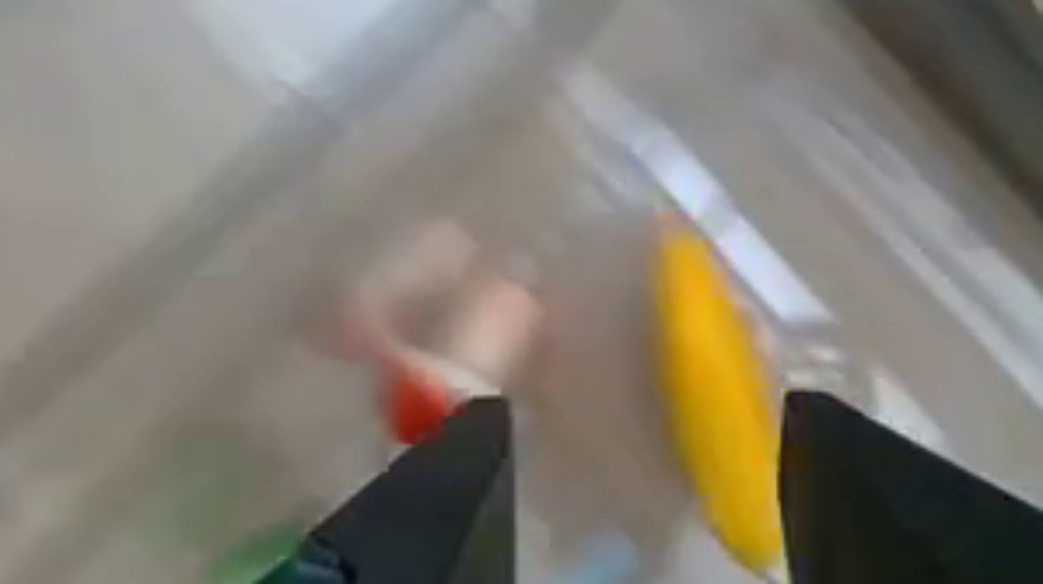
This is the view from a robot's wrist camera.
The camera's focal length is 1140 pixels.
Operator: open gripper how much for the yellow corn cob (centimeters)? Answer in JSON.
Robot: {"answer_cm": 1.8}
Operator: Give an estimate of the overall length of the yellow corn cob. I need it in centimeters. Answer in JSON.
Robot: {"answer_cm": 6.6}
